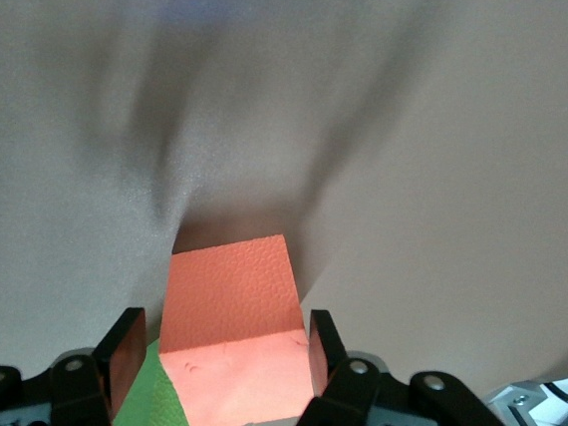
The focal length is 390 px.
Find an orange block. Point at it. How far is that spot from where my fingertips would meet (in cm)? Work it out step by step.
Where the fingertips would meet: at (228, 336), depth ≈ 16.4 cm
Orange block: at (234, 358), depth ≈ 14.6 cm
Forward = object depth - fingertip depth = 14.6 - 16.4 = -1.8 cm
Right of the fingertips ≈ 0.4 cm
Down from the fingertips ≈ 0.1 cm
Total distance = sqrt(forward^2 + right^2 + down^2) = sqrt((-1.8)^2 + 0.4^2 + 0.1^2) = 1.8 cm
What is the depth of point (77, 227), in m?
0.185
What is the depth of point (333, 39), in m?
0.150
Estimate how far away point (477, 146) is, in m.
0.180
